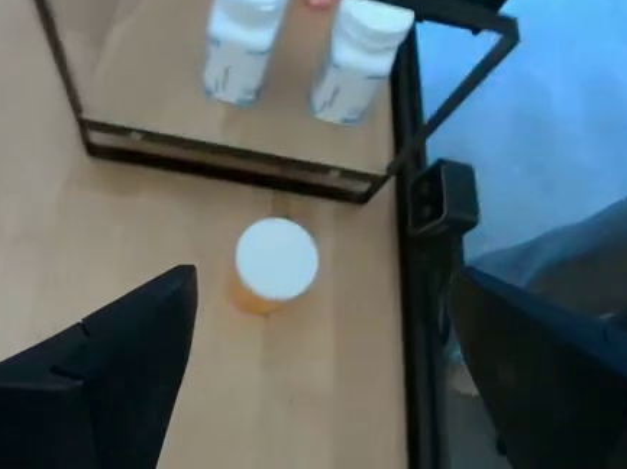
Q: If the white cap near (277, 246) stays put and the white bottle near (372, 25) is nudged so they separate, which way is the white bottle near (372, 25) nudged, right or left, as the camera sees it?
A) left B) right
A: B
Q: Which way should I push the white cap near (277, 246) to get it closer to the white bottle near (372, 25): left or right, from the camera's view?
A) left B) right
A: B
